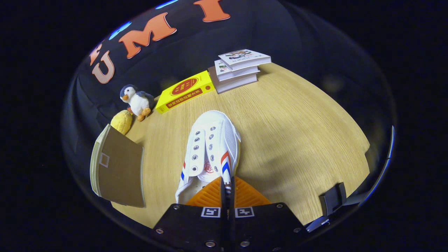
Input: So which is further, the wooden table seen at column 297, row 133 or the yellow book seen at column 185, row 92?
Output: The yellow book.
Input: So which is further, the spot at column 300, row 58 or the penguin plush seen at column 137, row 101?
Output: The spot at column 300, row 58.
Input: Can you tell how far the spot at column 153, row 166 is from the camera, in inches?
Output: Around 11.1 in.
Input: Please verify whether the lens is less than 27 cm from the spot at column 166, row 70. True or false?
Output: False.
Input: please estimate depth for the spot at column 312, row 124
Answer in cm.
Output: Around 21.9 cm.
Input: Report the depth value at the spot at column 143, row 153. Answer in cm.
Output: Around 32.9 cm.
